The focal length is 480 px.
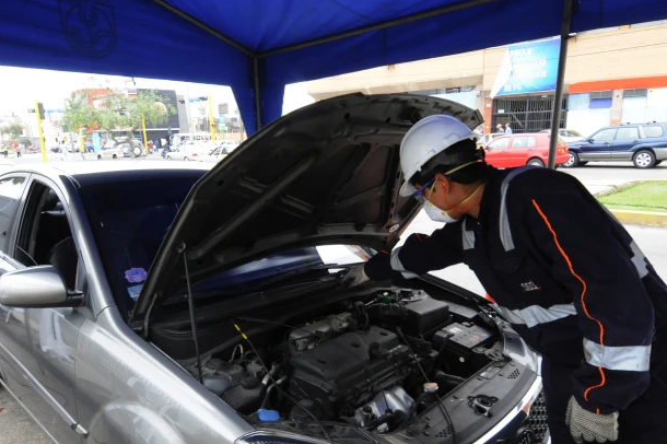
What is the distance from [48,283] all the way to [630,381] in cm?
198

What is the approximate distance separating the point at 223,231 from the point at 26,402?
1474mm

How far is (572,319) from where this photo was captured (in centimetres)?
154

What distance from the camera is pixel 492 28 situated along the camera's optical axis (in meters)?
3.14

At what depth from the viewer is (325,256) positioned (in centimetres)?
292

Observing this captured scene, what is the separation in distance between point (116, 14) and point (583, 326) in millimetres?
3415

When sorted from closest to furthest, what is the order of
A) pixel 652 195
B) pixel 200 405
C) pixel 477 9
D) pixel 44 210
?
pixel 200 405, pixel 44 210, pixel 477 9, pixel 652 195

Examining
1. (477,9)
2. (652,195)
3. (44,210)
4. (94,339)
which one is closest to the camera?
(94,339)

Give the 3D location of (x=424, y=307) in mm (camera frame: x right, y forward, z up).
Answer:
(477, 2491, -450)

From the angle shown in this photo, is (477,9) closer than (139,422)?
No

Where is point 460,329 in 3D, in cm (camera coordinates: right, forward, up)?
(64, 240, -54)

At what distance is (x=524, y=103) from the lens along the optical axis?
29.5 meters

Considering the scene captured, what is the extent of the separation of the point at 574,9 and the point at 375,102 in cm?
175

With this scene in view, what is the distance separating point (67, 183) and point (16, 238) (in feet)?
2.05

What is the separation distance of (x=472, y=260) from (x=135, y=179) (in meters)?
1.74

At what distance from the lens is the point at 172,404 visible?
58.5 inches

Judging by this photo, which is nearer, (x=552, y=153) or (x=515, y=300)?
(x=515, y=300)

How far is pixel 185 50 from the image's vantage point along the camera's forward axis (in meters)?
3.94

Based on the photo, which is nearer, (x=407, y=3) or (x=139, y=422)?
(x=139, y=422)

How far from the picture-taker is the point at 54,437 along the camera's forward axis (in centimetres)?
220

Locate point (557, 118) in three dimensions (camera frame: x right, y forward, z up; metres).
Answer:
(1.53, 3.31, 0.71)

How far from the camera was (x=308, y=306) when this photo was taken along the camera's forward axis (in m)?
2.35

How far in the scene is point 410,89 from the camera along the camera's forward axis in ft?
103
